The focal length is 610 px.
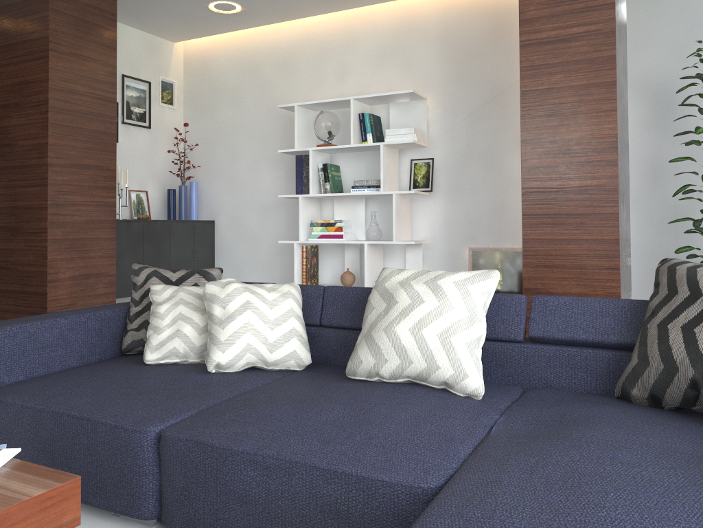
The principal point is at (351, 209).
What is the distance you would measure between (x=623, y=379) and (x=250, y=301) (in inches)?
52.3

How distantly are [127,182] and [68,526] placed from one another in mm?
3803

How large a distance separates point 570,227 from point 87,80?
332 cm

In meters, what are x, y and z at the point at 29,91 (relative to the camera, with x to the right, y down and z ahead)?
(-2.15, -0.79, 4.04)

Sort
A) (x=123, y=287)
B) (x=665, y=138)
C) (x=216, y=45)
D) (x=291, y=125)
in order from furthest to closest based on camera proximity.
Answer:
(x=216, y=45)
(x=291, y=125)
(x=123, y=287)
(x=665, y=138)

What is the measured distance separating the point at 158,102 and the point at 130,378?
12.2 ft

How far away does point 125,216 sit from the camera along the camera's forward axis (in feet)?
16.6

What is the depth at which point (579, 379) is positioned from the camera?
200cm

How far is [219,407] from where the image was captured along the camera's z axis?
1852 millimetres

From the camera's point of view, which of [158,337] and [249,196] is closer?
[158,337]

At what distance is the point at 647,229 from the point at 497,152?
1105mm

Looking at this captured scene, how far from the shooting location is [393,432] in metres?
1.59

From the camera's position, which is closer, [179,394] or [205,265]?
[179,394]

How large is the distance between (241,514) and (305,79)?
4.00 m

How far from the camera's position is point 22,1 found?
13.4 ft

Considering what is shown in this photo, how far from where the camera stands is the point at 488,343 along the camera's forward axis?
2150mm

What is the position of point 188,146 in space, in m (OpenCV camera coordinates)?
(-1.52, -0.59, 5.64)

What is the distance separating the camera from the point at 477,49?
440 centimetres

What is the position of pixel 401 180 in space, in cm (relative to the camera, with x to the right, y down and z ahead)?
(39, -22, 465)

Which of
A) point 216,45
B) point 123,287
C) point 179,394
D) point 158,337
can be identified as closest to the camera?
point 179,394

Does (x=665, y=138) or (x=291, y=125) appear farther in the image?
(x=291, y=125)

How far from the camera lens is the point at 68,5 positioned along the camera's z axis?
4098 mm

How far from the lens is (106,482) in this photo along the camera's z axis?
1.76m
